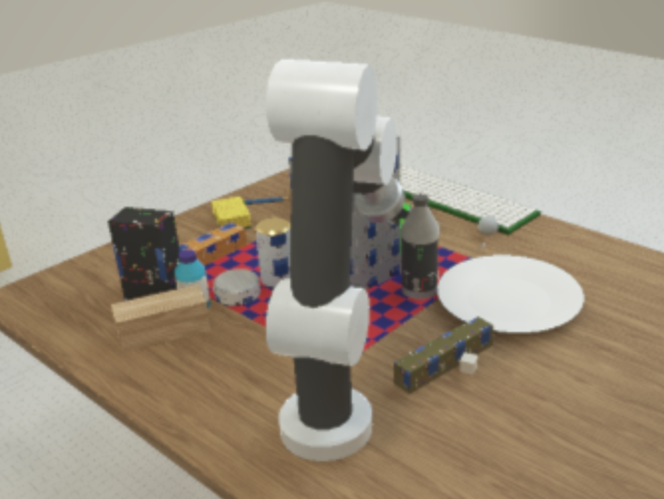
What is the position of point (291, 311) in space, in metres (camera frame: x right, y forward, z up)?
(-0.052, 0.998, -0.080)

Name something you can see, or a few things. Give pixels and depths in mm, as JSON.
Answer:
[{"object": "plate", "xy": [511, 293], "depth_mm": 1424}, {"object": "block", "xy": [162, 317], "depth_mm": 1329}, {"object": "bottle", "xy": [420, 249], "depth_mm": 1378}, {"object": "can", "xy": [237, 287], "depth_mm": 1433}]

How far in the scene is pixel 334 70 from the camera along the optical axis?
916 mm

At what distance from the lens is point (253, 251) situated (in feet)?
5.33

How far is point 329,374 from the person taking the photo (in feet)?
3.39

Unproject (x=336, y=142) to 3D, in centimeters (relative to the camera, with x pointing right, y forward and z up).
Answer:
(0.6, 93.4, 13.0)

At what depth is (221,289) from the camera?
1431mm

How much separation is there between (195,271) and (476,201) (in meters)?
0.69

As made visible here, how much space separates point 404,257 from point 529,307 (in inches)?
9.76

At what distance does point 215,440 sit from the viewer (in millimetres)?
1127

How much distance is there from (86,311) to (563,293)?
2.909 ft

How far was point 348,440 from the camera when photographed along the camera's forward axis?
106.3cm

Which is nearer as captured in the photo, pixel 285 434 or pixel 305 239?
pixel 305 239

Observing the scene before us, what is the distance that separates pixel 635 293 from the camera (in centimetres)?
140.9

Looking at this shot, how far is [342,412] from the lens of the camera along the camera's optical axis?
107.7 centimetres

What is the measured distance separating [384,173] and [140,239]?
0.49m
